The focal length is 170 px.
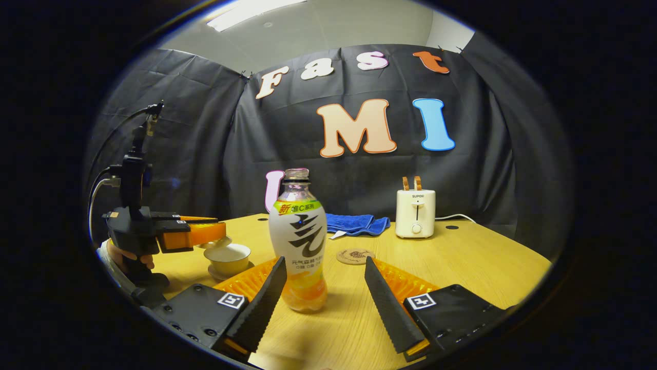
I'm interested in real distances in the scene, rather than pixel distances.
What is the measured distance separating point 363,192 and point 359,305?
2.167ft

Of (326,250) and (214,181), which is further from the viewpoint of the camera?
(214,181)

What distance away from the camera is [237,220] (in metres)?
0.751

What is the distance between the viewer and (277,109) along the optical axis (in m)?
0.958

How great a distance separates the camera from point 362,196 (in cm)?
81.3

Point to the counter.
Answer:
(461, 267)

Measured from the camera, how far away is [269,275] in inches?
4.11

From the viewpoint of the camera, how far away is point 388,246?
42.1 cm

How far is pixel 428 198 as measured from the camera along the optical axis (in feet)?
1.396

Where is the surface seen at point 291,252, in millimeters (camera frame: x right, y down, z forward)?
(-37, 70, 148)

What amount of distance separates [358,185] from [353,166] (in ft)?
0.361

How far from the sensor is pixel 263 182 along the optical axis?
1015mm

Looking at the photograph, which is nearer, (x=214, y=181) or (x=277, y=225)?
(x=277, y=225)

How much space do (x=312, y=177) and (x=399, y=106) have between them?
2.118ft

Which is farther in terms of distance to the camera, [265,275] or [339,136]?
[339,136]

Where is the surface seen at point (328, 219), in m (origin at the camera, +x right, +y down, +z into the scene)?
(-0.004, 0.141, 0.663)

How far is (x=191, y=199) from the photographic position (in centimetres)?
77.2

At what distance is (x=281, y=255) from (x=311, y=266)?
0.035 m
